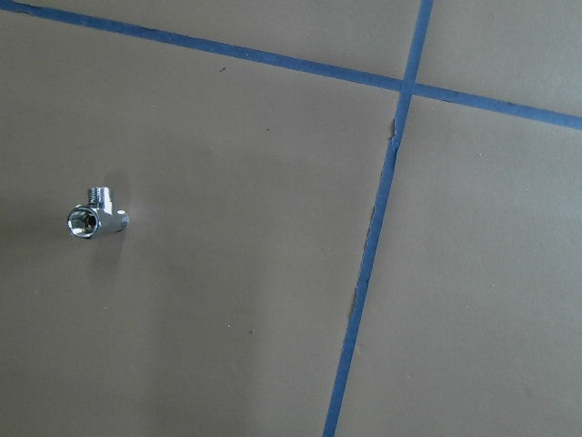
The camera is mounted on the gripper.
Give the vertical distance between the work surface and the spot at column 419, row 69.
0 mm

